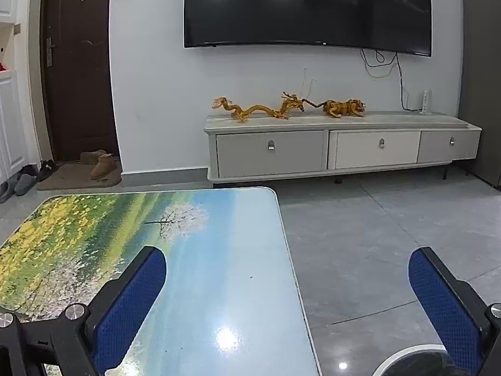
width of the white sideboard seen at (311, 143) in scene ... 32 cm
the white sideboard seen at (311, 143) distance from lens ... 153 cm
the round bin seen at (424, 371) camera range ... 44 cm
